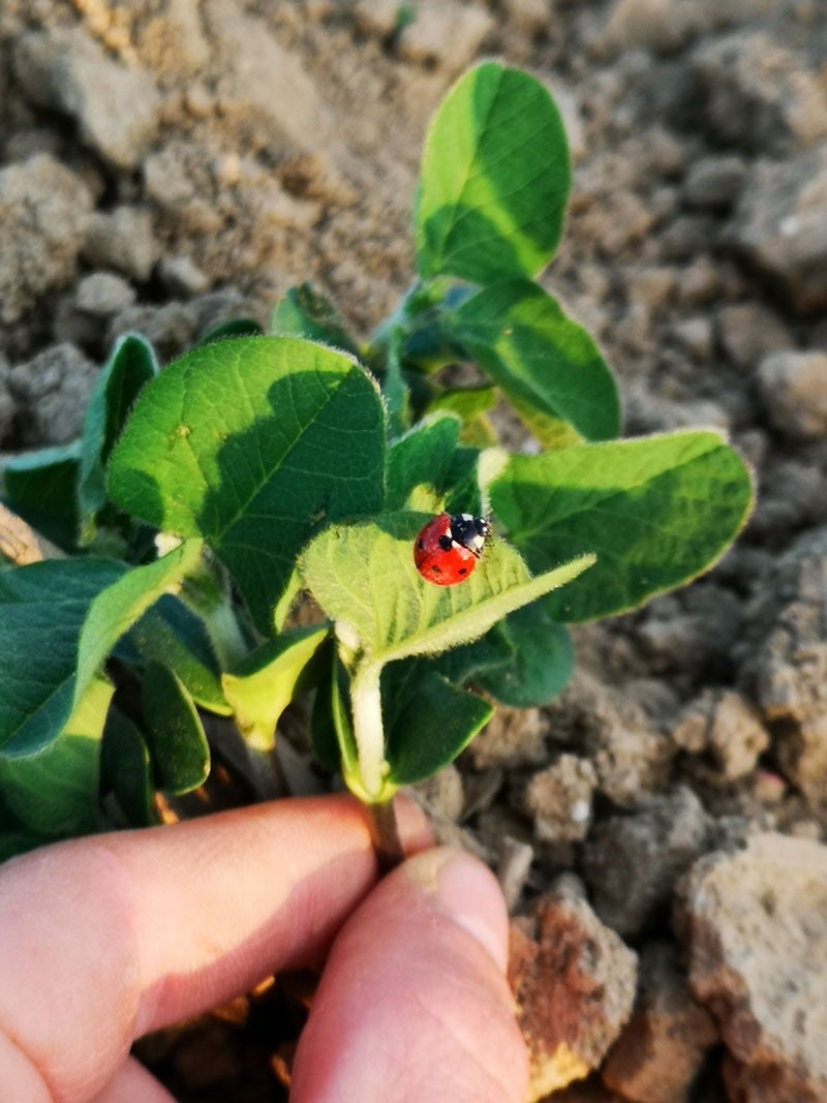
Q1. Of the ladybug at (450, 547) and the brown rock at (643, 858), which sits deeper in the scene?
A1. the brown rock

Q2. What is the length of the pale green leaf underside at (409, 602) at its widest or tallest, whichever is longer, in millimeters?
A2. 26 millimeters

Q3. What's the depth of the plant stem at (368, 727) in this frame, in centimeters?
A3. 17.3 centimeters

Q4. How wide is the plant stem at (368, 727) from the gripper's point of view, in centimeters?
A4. 0.3 centimeters

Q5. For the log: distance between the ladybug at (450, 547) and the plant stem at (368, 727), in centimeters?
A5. 2.9 centimeters

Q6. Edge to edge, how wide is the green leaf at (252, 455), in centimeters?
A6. 2.7 centimeters

